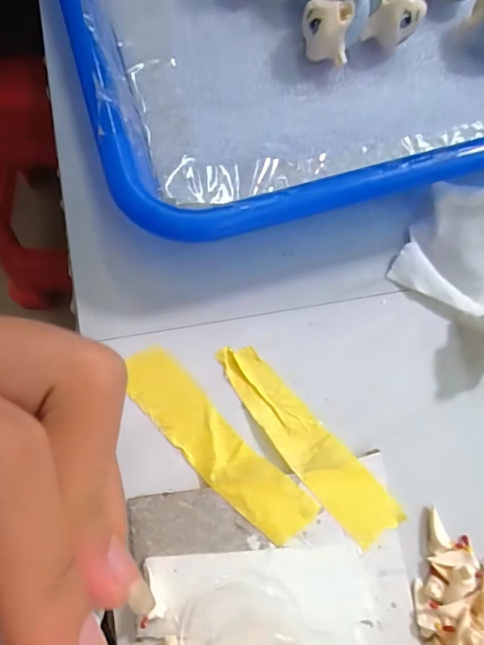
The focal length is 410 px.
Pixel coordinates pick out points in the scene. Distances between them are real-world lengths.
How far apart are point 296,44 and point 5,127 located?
0.49 meters

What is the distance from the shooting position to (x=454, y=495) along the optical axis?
156 millimetres

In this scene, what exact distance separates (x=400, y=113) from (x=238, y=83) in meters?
0.07

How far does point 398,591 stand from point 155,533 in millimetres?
83

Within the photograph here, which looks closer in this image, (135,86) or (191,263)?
(191,263)

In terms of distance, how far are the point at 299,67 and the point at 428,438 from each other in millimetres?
164

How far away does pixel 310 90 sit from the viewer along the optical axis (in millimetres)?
191

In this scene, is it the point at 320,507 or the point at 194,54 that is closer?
the point at 320,507

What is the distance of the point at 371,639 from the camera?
0.12 metres

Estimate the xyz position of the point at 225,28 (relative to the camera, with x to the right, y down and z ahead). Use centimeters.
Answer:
(-0.8, -12.1, 19.4)

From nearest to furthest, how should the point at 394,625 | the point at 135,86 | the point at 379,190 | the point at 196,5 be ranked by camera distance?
the point at 394,625 → the point at 379,190 → the point at 135,86 → the point at 196,5

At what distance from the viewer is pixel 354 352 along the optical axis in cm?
16.4

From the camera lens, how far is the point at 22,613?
55 mm

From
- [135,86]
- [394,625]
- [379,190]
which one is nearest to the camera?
[394,625]

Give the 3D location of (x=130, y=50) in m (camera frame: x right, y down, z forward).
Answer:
(-0.047, -0.109, 0.185)

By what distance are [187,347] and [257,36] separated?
13.8 cm

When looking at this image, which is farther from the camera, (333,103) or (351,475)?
(333,103)

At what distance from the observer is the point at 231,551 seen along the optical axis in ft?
0.41

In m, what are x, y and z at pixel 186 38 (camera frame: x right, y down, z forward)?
(-0.025, -0.117, 0.193)

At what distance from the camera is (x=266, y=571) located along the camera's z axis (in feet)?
0.40

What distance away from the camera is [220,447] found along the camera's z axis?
0.14 metres

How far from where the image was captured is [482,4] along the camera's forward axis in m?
0.20

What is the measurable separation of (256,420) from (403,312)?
0.243ft
